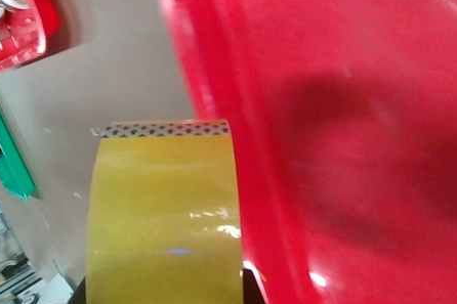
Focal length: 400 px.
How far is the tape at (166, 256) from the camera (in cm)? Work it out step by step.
True span ~ 4.8 cm
Edges: (86, 254), (241, 254)
Span in pixels = 241 - 86 = 155 px
Depth = focal length * true span / span in pixels = 400 * 4.8 / 155 = 12.4 cm
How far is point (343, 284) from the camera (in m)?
0.291
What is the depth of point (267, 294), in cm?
32.4
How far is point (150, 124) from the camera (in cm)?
15.3
